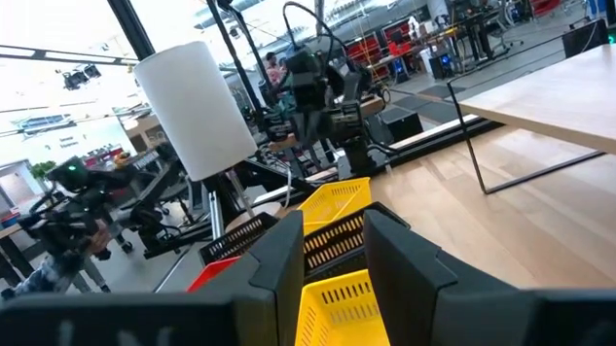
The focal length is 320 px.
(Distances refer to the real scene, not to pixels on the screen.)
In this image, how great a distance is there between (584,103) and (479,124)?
18.85 inches

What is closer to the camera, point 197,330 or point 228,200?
point 197,330

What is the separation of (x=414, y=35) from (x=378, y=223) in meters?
4.838

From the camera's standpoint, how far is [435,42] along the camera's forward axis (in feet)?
14.112

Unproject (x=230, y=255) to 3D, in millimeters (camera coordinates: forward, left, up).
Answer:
(596, 147, -156)

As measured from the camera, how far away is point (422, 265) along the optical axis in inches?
2.64

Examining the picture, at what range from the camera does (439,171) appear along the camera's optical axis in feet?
2.082

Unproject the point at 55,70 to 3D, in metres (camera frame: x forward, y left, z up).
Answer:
(3.609, 2.913, 1.186)

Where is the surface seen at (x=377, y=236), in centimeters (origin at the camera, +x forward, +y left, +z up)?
(9.1, -2.0, -1.8)

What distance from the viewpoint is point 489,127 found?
0.735m

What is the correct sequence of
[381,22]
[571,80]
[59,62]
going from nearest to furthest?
[571,80] < [59,62] < [381,22]

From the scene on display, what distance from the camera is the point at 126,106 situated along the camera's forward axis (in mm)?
4045

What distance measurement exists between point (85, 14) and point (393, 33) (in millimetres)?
3816

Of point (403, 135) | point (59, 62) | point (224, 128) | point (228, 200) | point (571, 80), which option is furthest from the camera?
point (59, 62)

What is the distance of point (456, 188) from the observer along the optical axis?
547 mm

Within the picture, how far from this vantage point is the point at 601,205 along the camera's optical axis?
0.368 meters

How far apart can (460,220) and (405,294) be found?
17.02 inches

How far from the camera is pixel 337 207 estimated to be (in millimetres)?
626

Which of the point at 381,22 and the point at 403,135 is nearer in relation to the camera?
the point at 403,135

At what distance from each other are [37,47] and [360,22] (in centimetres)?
380.6

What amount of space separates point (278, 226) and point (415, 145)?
760 mm

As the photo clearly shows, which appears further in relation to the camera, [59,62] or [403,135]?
[59,62]

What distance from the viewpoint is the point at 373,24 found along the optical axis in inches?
168.35
